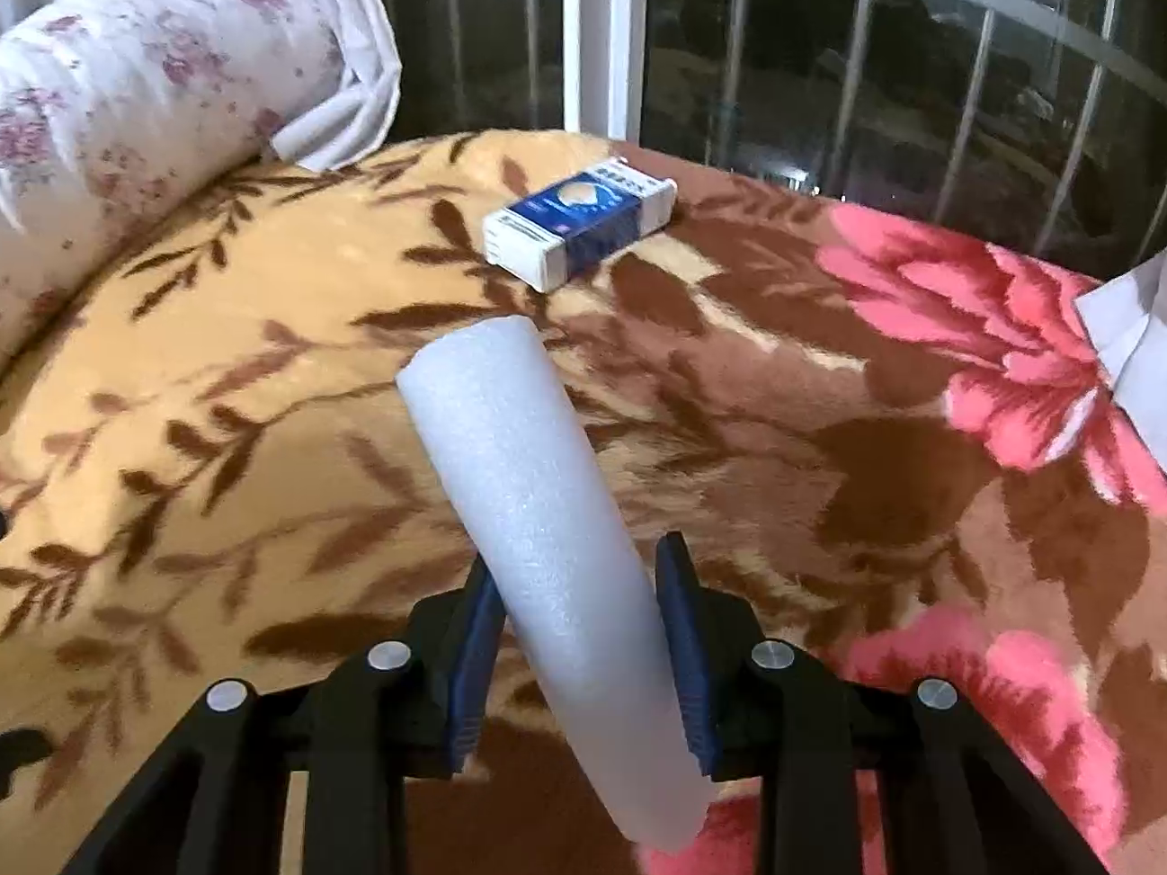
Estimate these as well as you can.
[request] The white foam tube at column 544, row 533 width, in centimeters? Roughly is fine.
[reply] 3
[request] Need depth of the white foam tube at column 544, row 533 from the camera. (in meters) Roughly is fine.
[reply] 0.10
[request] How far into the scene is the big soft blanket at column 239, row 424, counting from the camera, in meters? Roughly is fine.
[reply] 0.24
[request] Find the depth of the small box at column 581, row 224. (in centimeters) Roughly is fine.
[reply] 30
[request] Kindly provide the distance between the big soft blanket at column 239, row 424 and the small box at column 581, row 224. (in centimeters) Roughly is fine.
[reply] 22
